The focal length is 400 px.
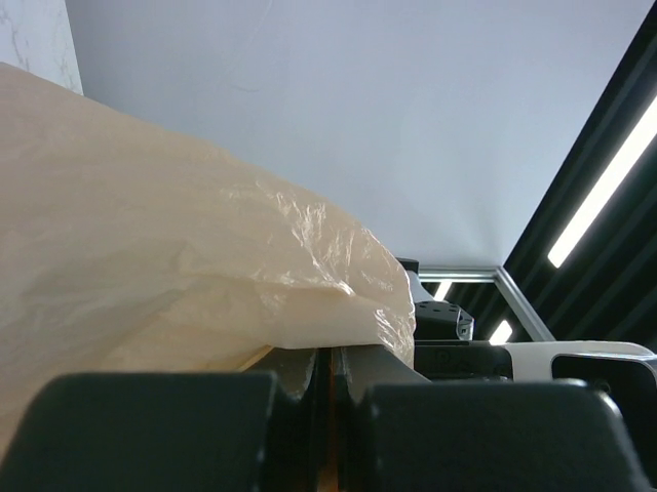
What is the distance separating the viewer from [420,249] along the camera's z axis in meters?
0.994

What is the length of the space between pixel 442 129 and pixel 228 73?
1.351ft

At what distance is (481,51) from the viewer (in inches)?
27.47

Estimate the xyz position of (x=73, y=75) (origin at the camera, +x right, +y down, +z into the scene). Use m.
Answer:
(-0.354, -0.234, 0.539)

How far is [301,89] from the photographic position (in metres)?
0.689

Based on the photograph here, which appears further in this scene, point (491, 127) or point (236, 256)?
point (491, 127)

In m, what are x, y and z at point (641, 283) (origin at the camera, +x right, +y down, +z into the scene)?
(1.327, 0.155, 1.720)

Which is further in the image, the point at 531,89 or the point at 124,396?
the point at 531,89

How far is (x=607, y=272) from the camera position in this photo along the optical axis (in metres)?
1.884

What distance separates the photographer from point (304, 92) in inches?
27.29

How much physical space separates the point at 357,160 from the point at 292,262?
2.329 ft

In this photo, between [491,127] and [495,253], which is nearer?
[491,127]

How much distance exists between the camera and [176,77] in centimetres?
64.2

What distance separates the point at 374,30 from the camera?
64.7cm

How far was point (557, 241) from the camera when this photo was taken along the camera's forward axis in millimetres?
2184

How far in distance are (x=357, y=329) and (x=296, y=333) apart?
1.5cm

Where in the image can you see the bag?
(154, 236)

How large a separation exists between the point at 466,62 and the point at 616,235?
1603 millimetres
